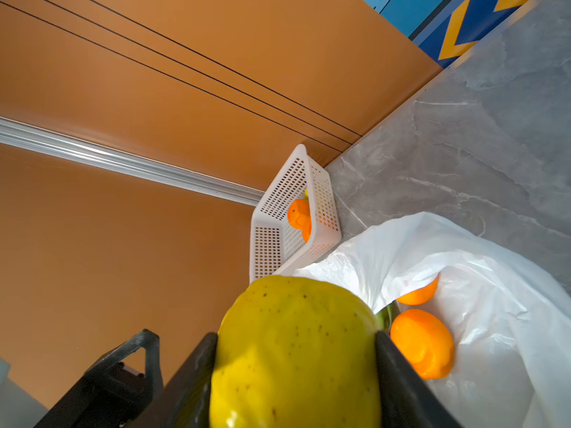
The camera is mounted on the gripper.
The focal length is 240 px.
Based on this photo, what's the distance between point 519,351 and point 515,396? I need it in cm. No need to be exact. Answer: About 4 cm
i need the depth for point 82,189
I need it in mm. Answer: About 652 mm
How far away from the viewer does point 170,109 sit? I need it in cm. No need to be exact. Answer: About 54 cm
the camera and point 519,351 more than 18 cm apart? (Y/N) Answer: Y
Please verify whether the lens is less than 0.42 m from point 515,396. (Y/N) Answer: Y
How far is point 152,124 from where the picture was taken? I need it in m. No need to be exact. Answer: About 0.59 m
